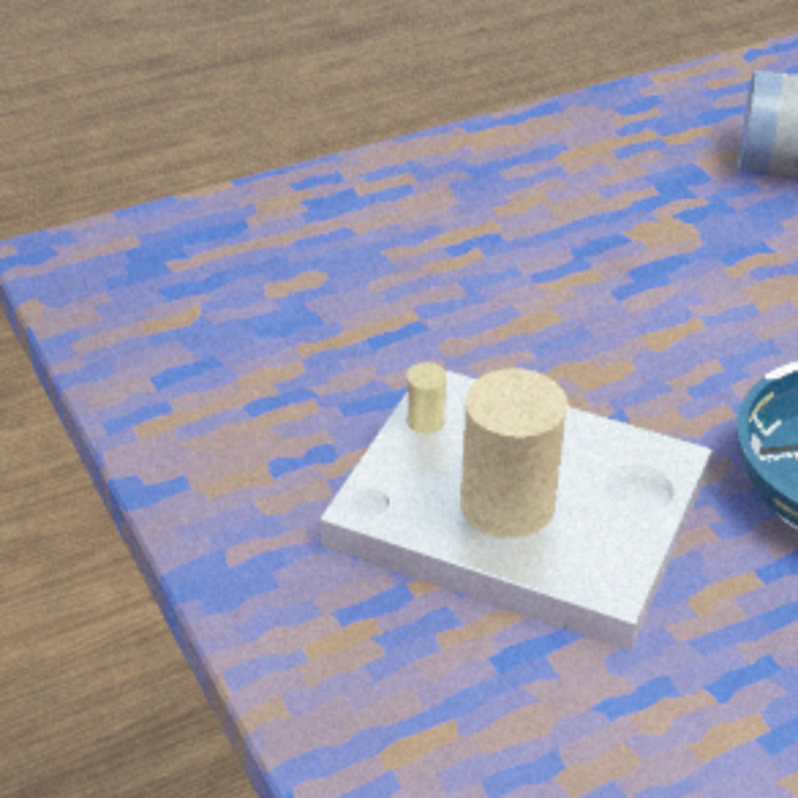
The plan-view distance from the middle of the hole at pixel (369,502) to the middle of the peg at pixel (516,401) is 59 mm.
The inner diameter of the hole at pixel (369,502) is 17 mm.
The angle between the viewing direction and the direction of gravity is 49 degrees.
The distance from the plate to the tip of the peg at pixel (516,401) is 58 mm.
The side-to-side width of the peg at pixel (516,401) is 41 mm.
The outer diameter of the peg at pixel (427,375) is 18 mm.
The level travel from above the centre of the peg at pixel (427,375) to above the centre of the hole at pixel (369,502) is 57 mm.
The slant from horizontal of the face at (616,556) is 0 degrees.
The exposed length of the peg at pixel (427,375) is 27 mm.
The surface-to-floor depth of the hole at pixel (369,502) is 5 mm.
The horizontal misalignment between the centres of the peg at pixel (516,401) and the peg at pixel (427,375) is 62 mm.
